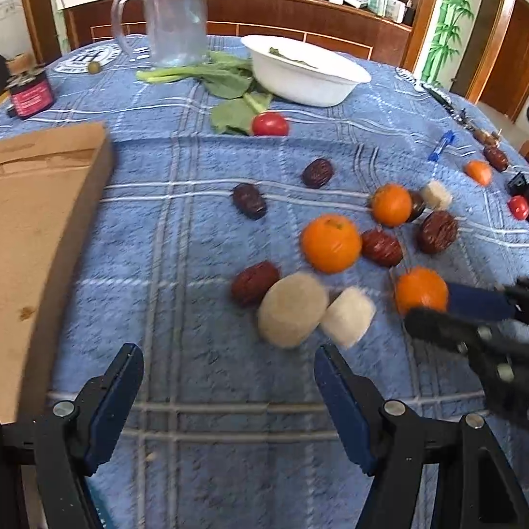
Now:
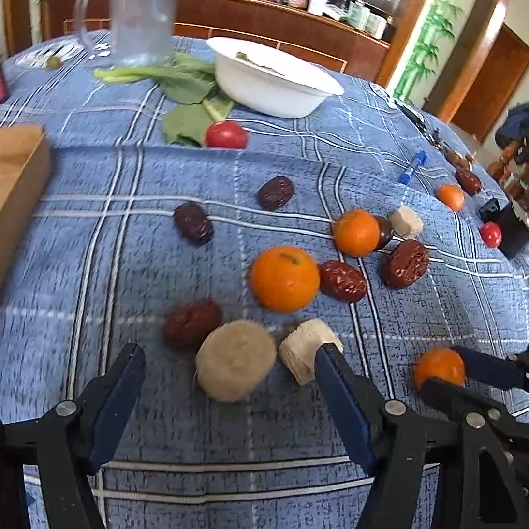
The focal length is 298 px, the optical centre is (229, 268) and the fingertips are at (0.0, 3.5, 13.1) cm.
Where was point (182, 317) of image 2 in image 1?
[246, 277]
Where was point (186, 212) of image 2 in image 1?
[242, 192]
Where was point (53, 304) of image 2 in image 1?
[130, 273]
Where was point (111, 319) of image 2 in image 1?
[184, 282]
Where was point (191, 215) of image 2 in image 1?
[246, 194]
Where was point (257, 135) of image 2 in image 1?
[297, 123]
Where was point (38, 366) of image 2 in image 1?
[117, 327]
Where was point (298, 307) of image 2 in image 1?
[343, 267]
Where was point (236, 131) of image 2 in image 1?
[278, 121]
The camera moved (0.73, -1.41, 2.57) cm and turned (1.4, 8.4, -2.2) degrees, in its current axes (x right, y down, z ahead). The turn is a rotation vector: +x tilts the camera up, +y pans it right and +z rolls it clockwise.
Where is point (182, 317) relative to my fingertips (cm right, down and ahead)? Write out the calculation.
Match in image 1: (246, 277)
Lens distortion: small
Without the rotation = (246, 277) rotated by (-1.4, -8.4, 2.2) degrees = (202, 284)
Disparity in y = 284 - 317 = -33 px
Pixels from centre = 284 - 268 = 16 px
Depth = (focal length * move down - pixels from centre * move ahead) / disparity = (298 * (-1.41) - 16 * 2.57) / (-33) = (-420.18 - 41.12) / (-33) = -461.3 / (-33) = 14.0 cm
Right of the camera = (x - centre x) * depth / focal length = (182 - 229) * 14.0 / 298 = -2.2 cm
Down from the camera = (y - centre y) * depth / focal length = (317 - 268) * 14.0 / 298 = 2.3 cm
From the fingertips = (right, down, depth) - fingertips = (-2.2, 2.3, 14.0) - (0.0, 3.5, 13.1) = (-2.2, -1.2, 0.9) cm
Would closing now pinch that exact spot? maybe
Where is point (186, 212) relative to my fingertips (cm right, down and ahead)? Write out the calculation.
Match in image 1: (242, 192)
Lens distortion: too large to triangulate
Depth ~ 16.5 cm
Right of the camera = (x - centre x) * depth / focal length = (186 - 229) * 16.5 / 298 = -2.4 cm
Down from the camera = (y - centre y) * depth / focal length = (212 - 268) * 16.5 / 298 = -3.1 cm
From the fingertips = (right, down, depth) - fingertips = (-2.4, -3.1, 16.5) - (0.0, 3.5, 13.1) = (-2.4, -6.6, 3.4) cm
Would closing now pinch that exact spot? no
